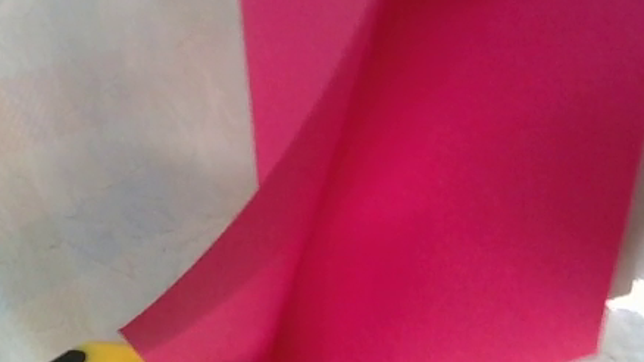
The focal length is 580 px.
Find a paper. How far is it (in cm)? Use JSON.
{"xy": [446, 267], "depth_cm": 13.1}
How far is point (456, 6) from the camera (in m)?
0.11
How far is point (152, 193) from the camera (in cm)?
21.7
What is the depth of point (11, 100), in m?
0.28
